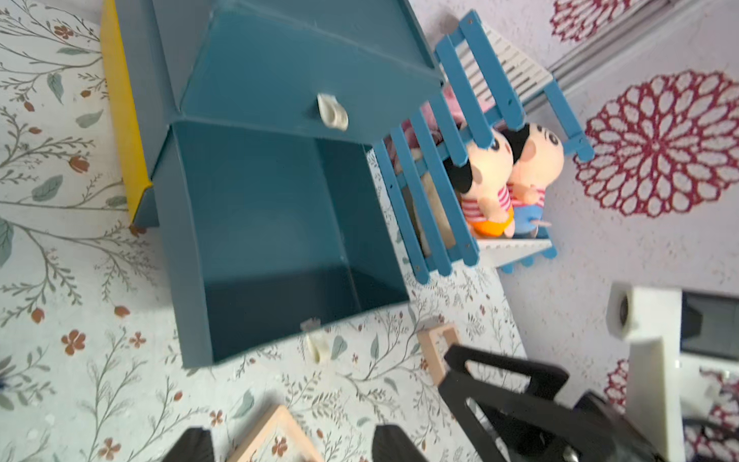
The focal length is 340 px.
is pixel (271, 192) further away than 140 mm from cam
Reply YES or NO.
YES.

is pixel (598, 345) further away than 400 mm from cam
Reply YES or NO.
YES.

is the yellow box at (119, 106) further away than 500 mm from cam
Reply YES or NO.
NO.

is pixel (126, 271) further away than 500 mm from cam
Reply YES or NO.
NO.

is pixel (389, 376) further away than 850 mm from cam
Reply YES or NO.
NO.

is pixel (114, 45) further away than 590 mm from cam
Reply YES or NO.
NO.

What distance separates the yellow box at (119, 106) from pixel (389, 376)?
~402 mm.

